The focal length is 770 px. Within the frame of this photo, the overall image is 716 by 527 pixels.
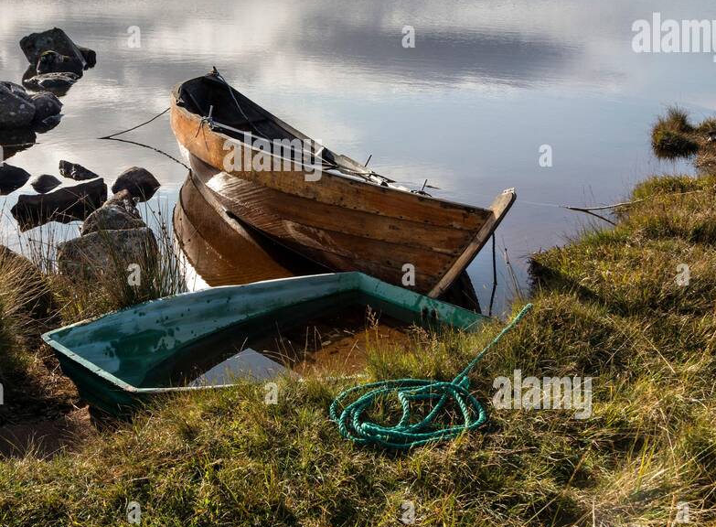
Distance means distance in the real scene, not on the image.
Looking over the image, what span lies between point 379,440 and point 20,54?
26010mm

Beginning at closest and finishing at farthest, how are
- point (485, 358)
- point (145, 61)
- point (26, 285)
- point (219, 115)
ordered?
point (485, 358) < point (26, 285) < point (219, 115) < point (145, 61)

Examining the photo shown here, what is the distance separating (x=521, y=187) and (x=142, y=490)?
456 inches

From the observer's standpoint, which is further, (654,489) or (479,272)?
(479,272)

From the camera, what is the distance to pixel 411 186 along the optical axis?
14.6 metres

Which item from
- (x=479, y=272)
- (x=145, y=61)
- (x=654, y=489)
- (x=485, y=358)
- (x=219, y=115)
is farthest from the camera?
(x=145, y=61)

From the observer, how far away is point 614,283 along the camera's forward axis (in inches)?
308

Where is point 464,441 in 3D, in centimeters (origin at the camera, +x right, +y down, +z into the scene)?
(62, 105, 479)

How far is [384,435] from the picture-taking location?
4812 mm

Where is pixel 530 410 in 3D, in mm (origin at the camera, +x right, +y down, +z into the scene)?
(1090, 928, 5193)

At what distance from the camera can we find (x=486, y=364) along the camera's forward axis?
579cm

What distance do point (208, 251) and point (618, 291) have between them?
605 centimetres

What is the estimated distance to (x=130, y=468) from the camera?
4.46m

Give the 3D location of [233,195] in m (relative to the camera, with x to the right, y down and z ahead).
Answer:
(-1.83, -1.00, 11.21)

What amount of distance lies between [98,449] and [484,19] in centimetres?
3645

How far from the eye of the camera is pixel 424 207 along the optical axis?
8.65 m

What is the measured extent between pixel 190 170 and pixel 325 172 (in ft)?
15.3

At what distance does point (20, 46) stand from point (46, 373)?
23.5 m

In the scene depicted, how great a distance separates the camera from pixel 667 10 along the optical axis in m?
40.5

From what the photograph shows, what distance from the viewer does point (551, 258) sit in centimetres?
991

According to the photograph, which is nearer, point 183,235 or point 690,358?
point 690,358

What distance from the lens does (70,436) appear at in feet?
19.4
